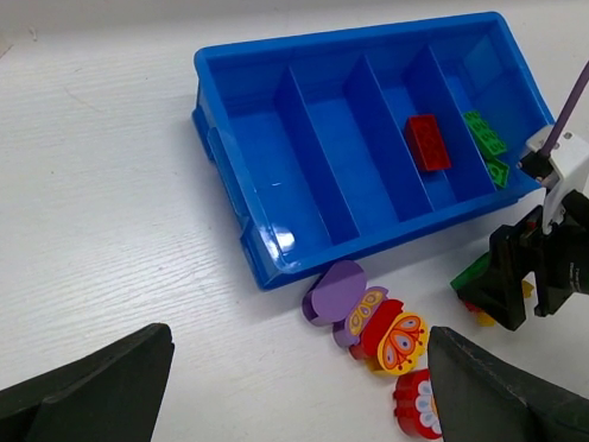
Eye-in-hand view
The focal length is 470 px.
If the gripper moves 700 mm straight forward, do its fingertips overshoot the position level with the red rectangular brick near [426, 143]? Return a boolean. true
In this gripper-camera shot, is the purple-and-yellow patterned block near [366, 316] positioned more than 500 mm from the fingertips, measured point to point? Return a boolean. false
Are my jaws positioned on the right of the purple rounded block near [335, 291]? Return a boolean. false
